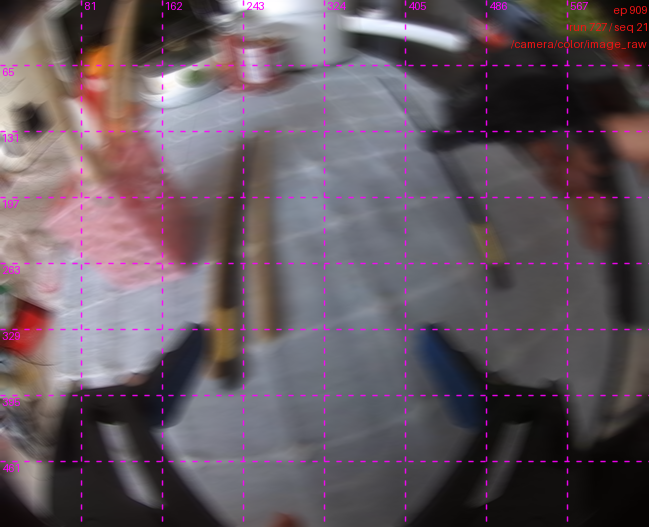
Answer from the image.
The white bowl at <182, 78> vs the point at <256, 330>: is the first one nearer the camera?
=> No.
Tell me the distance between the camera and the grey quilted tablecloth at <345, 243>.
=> 165 mm.
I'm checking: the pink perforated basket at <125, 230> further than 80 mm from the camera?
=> Yes.
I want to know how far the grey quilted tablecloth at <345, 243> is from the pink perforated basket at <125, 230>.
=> 137 mm.
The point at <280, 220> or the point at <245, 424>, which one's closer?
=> The point at <245, 424>.
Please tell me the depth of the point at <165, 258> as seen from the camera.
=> 142 mm.
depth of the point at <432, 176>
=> 188 mm.
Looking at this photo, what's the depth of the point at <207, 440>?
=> 107 mm.
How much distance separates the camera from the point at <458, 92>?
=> 79 mm.
